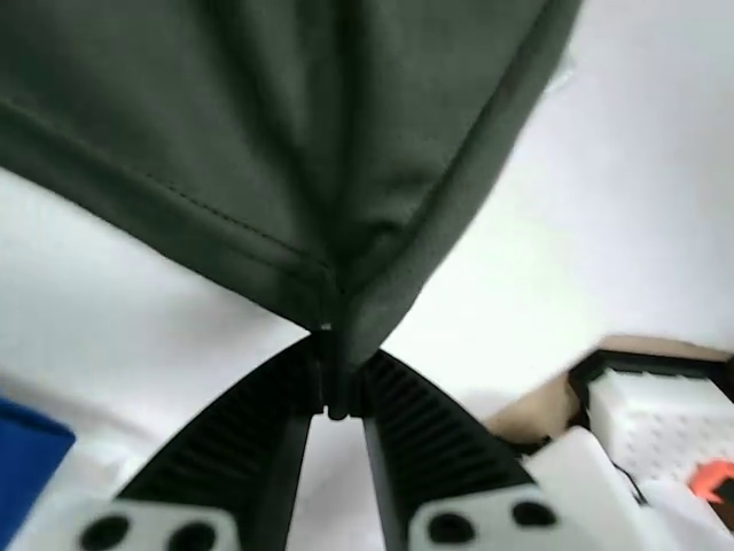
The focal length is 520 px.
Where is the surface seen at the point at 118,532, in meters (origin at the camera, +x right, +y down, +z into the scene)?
(-0.033, 0.037, 0.073)

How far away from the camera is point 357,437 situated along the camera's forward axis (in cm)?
18.5

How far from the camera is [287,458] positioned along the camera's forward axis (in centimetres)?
9.7

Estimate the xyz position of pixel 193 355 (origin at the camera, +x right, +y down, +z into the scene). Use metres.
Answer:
(-0.047, 0.025, 0.151)

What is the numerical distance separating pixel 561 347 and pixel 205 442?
12.6cm

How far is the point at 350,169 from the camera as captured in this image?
116 millimetres

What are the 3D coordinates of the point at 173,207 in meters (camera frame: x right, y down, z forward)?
(-0.040, -0.014, 0.115)

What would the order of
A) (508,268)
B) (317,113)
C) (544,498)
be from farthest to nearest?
(508,268) → (317,113) → (544,498)

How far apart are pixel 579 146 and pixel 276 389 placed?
9.5cm

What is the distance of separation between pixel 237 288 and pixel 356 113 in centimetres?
5.2

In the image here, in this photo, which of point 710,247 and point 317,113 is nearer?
point 317,113

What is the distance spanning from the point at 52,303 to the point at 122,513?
0.260 ft

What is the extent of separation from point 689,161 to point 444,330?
8.1cm

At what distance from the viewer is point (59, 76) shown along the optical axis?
98 mm

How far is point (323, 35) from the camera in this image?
10.1cm

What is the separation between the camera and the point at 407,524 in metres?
0.076

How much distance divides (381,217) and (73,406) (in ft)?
0.357

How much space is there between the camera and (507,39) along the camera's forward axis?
0.106m

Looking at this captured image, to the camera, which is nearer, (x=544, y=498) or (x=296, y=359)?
(x=544, y=498)

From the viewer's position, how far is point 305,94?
4.22 inches

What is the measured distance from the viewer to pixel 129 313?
0.458ft

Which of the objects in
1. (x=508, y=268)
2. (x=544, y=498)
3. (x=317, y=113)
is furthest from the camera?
(x=508, y=268)

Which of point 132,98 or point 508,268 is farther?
point 508,268
